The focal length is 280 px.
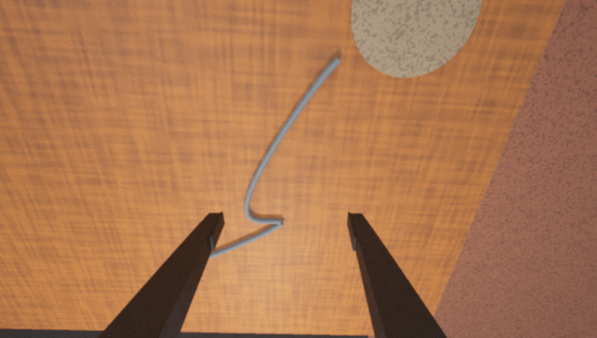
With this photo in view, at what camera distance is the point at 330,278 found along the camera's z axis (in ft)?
1.074

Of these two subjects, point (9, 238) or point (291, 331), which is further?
point (291, 331)

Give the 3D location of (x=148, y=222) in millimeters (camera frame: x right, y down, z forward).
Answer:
(-154, 55, 286)

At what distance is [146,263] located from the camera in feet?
1.021

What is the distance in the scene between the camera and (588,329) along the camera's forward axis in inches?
53.39

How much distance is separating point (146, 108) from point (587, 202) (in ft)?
4.703

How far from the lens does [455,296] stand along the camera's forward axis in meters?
1.232

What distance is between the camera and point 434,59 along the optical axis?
0.713ft

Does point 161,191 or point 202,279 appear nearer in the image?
point 161,191

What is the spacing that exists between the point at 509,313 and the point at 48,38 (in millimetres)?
1768

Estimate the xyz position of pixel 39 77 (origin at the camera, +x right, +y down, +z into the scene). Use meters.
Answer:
(-0.207, -0.073, 0.222)

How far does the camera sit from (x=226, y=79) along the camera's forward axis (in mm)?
225

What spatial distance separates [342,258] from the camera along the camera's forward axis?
314 millimetres

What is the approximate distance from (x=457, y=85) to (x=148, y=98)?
257 millimetres

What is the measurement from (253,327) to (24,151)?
31.3 cm

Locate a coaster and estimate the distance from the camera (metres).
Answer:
[411, 33], 0.209 metres

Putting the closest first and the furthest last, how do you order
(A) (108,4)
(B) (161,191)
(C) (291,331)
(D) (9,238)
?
(A) (108,4), (B) (161,191), (D) (9,238), (C) (291,331)

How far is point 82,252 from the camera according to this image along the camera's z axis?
0.303 m
